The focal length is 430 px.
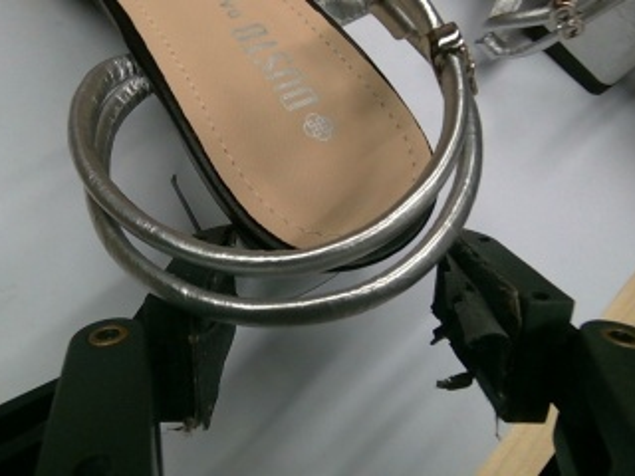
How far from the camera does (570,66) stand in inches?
7.98

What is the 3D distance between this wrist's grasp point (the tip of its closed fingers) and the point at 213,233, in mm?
36

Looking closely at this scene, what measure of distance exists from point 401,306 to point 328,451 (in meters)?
0.051

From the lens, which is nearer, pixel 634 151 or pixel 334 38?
pixel 334 38

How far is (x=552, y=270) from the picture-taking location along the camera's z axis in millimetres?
165

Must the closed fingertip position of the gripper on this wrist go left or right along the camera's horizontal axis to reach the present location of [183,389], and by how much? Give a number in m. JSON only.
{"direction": "left", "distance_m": 0.028}

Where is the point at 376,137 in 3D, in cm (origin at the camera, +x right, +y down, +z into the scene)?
(1.3, -2.3, 9.9)

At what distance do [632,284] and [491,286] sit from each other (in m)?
0.128

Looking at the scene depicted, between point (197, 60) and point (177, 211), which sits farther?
point (177, 211)

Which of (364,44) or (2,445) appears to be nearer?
(2,445)

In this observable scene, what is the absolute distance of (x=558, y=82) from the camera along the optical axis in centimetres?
20.2

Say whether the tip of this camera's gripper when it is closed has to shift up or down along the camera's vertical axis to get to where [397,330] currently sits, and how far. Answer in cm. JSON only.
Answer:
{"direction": "down", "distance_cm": 2.3}

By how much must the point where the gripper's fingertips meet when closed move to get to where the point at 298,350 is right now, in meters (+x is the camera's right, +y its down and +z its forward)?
(-0.011, 0.027, 0.018)

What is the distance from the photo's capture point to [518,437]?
0.139 metres

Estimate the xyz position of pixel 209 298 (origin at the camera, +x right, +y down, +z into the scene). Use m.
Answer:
(-0.018, 0.010, 0.072)

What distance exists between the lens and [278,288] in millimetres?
123

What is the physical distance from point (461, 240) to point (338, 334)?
2.25 inches

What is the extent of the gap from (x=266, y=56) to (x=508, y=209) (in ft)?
0.374

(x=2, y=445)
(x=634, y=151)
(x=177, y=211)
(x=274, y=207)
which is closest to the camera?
(x=2, y=445)

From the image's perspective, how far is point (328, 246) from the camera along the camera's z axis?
0.236 ft

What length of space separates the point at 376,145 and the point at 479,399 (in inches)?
3.65

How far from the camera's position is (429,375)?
5.47 inches

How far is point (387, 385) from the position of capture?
0.442 ft

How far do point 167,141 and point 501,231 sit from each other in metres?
0.126

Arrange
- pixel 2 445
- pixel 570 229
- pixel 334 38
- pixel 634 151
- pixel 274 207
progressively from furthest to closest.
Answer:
pixel 634 151 → pixel 570 229 → pixel 334 38 → pixel 274 207 → pixel 2 445

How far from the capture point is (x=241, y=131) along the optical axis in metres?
0.094

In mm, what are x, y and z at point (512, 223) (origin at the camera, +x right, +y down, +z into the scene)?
(75, -6, 168)
